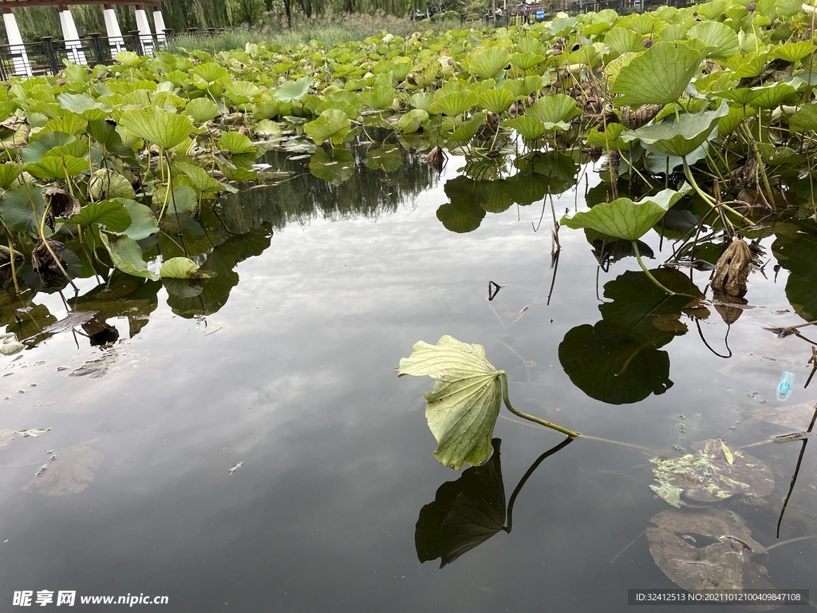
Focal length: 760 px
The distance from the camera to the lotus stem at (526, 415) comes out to 1.86 m.
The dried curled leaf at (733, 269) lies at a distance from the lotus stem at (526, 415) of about 1.05 m.
